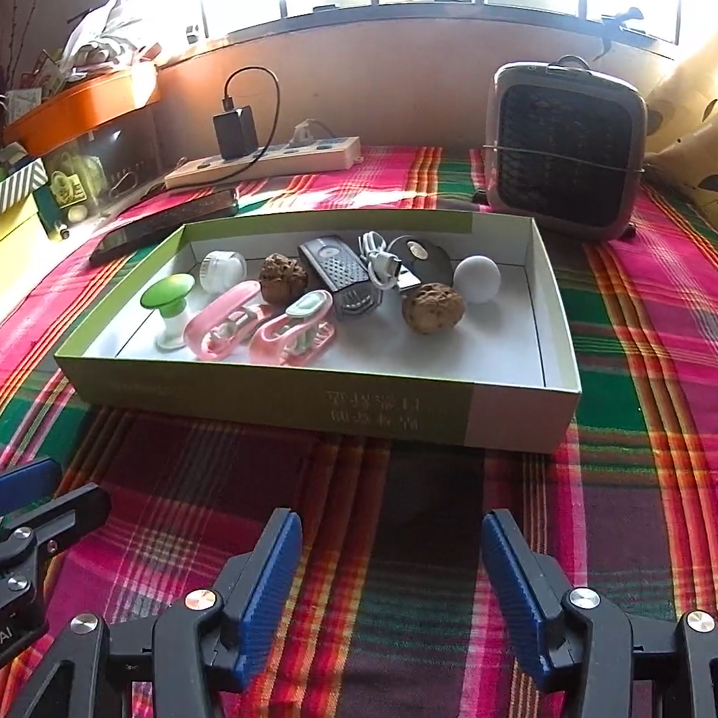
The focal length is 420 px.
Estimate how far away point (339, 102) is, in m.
0.47
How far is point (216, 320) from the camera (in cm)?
18.8
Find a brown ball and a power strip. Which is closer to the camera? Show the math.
Brown ball: at (433, 309), depth ≈ 18.8 cm
Power strip: at (336, 154), depth ≈ 39.9 cm
Depths: 18.8 < 39.9
Answer: brown ball
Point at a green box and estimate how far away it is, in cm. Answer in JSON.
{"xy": [370, 373], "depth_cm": 13.7}
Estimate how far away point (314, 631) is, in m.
0.12
